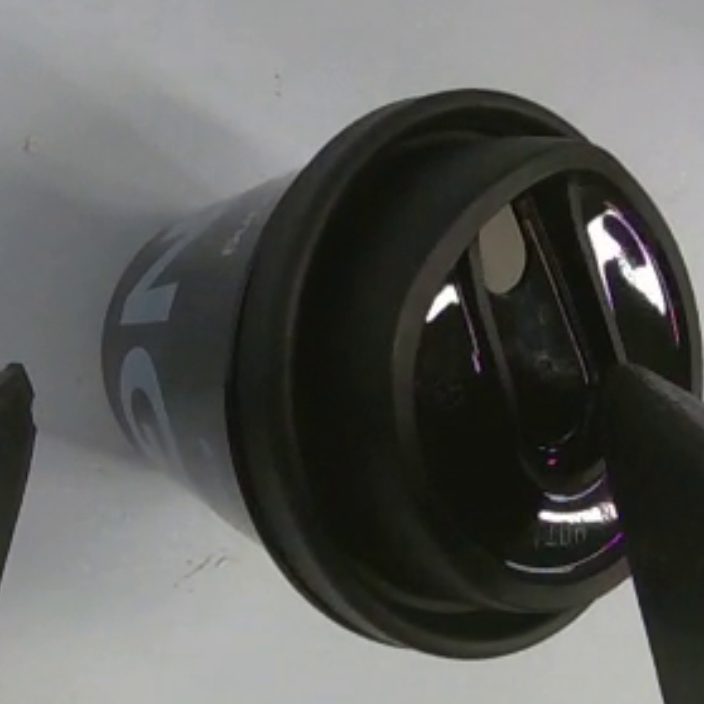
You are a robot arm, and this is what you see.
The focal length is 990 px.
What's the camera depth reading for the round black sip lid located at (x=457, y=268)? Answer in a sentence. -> The round black sip lid located at (x=457, y=268) sits 13.8 cm from the camera.
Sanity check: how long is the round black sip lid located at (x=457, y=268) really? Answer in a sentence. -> Measured end to end, the round black sip lid located at (x=457, y=268) is approximately 9.0 cm.
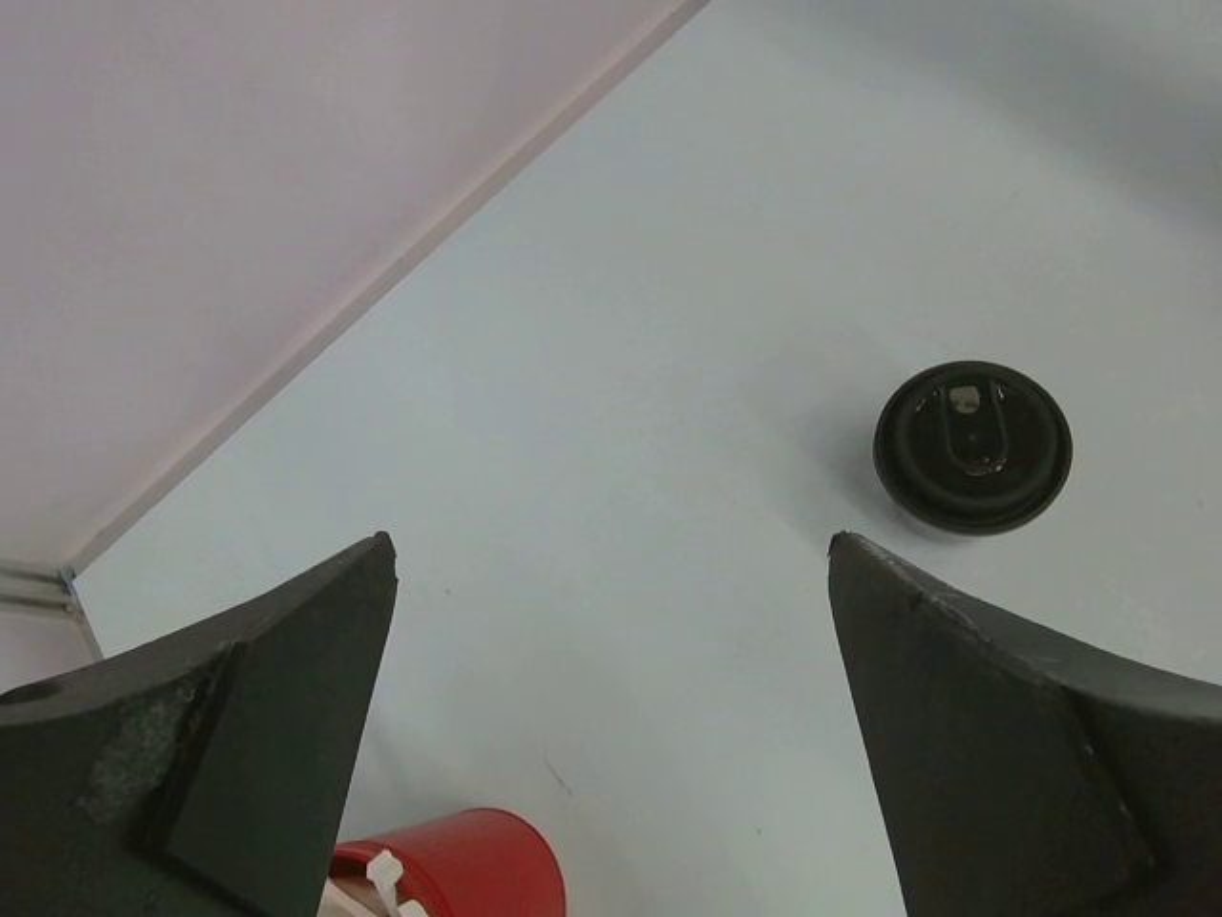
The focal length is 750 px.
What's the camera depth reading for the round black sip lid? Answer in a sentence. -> The round black sip lid sits 35.8 cm from the camera.
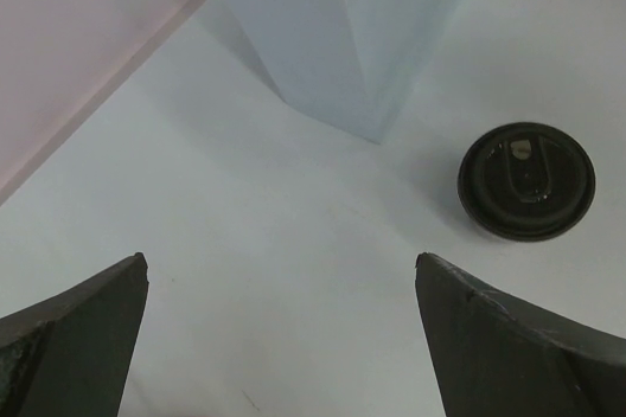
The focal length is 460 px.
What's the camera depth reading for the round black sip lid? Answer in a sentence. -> The round black sip lid sits 32.6 cm from the camera.
